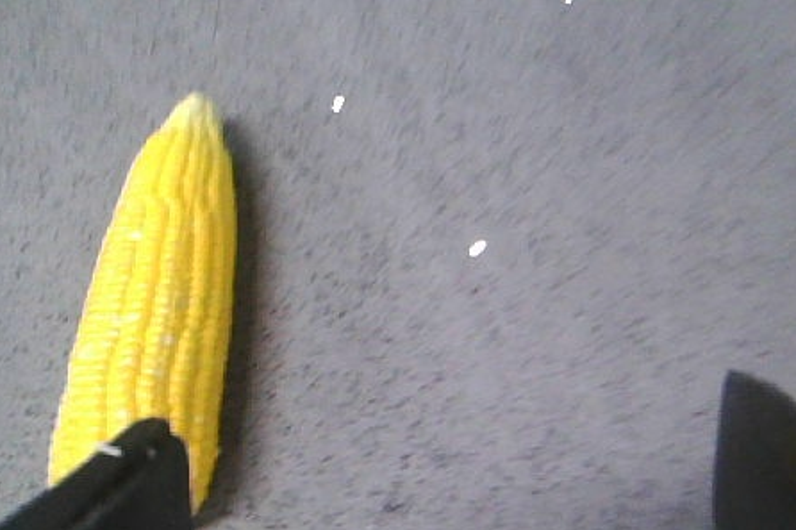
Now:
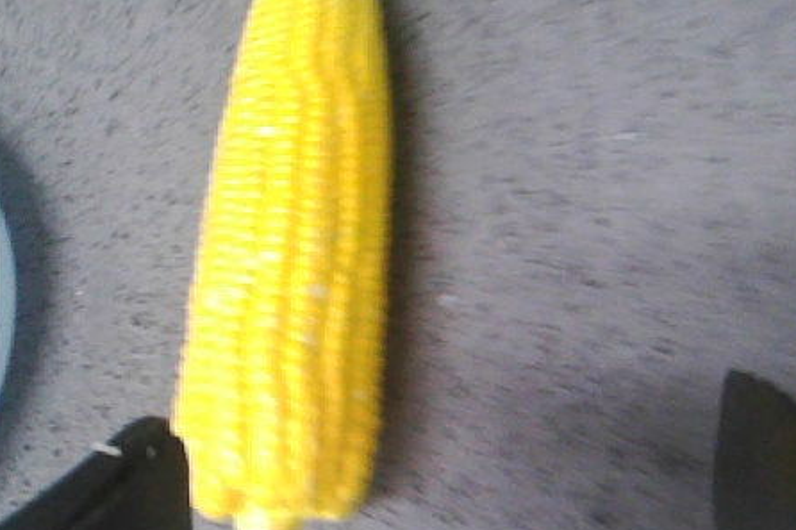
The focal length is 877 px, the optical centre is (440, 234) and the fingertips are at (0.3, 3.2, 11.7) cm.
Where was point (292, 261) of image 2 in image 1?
[148, 320]
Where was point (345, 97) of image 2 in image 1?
[198, 214]
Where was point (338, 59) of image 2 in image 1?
[194, 189]
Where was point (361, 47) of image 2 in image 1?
[213, 183]
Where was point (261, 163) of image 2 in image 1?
[129, 256]
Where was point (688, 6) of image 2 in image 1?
[455, 152]
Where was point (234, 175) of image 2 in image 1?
[108, 268]
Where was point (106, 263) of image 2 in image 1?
[7, 371]
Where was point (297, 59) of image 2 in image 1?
[162, 189]
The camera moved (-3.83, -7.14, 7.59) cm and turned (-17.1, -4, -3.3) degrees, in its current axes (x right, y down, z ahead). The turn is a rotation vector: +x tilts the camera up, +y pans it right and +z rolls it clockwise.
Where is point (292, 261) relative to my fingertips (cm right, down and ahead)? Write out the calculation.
In image 1: (148, 320)
Lens distortion: small
With the camera's turn undone = (148, 320) rotated by (17.1, 4, 3.3) degrees = (213, 41)
Disparity in y = 41 - 261 = -220 px
Pixels from centre = 41 - 234 = -193 px
Depth = (focal length * move down - pixels from centre * move ahead) / disparity = (877 * (-7.14) - (-193) * 7.59) / (-220) = (-6261.78 - (-1464.87)) / (-220) = -4796.91 / (-220) = 21.8 cm
Right of the camera = (x - centre x) * depth / focal length = (292 - 440) * 21.8 / 877 = -3.7 cm
Down from the camera = (y - centre y) * depth / focal length = (261 - 234) * 21.8 / 877 = 0.7 cm
Offset = (right, down, depth) - fingertips = (-3.7, 0.7, 21.8) - (0.3, 3.2, 11.7) = (-4.0, -2.5, 10.1) cm
Would the fingertips close on that exact spot? no
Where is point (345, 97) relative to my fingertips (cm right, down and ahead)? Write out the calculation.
In image 1: (198, 214)
Lens distortion: small
With the camera's turn undone = (198, 214) rotated by (17.1, 4, 3.3) degrees = (261, -68)
Disparity in y = -68 - 97 = -165 px
Pixels from centre = -68 - 234 = -302 px
Depth = (focal length * move down - pixels from centre * move ahead) / disparity = (877 * (-7.14) - (-302) * 7.59) / (-165) = (-6261.78 - (-2292.18)) / (-165) = -3969.6 / (-165) = 24.1 cm
Right of the camera = (x - centre x) * depth / focal length = (345 - 440) * 24.1 / 877 = -2.6 cm
Down from the camera = (y - centre y) * depth / focal length = (97 - 234) * 24.1 / 877 = -3.8 cm
Offset = (right, down, depth) - fingertips = (-2.6, -3.8, 24.1) - (0.3, 3.2, 11.7) = (-2.9, -7.0, 12.4) cm
Would the fingertips close on that exact spot? no
